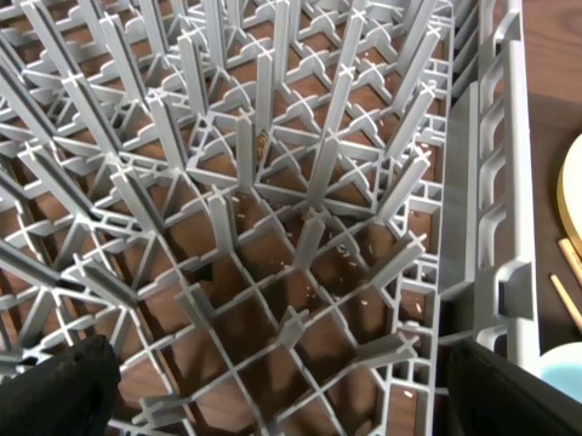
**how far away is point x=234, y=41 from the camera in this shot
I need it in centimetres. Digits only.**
36.9

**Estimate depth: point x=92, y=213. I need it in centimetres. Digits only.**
28.2

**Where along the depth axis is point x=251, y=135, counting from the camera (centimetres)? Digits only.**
24.0

